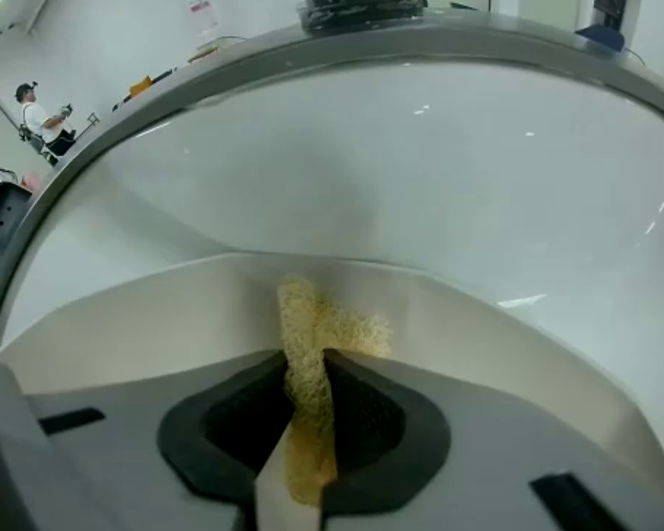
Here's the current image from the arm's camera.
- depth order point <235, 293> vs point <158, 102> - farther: Point <235, 293>
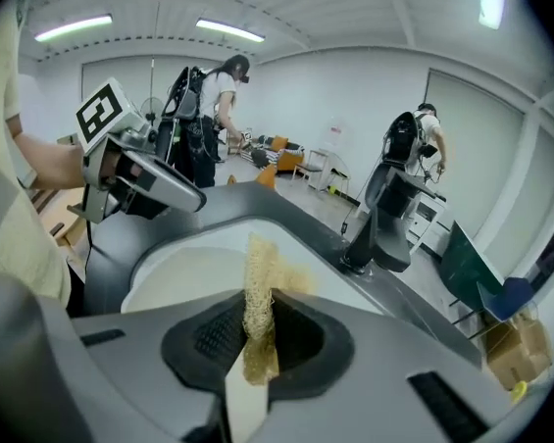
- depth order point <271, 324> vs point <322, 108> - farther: Point <322, 108>
